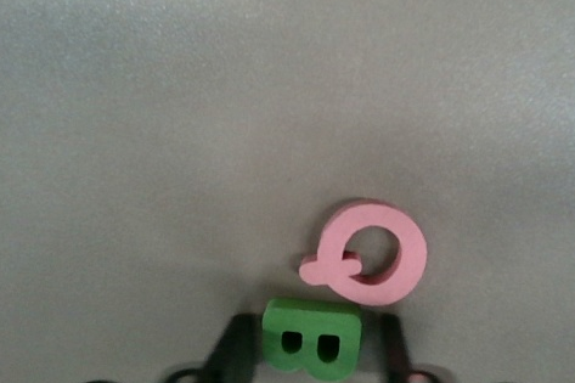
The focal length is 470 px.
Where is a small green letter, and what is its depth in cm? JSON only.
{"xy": [314, 336], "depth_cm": 14.7}
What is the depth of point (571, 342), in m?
0.154
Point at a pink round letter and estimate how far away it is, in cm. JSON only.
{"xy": [336, 266], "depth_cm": 14.2}
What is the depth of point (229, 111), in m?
0.141
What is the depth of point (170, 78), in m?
0.139
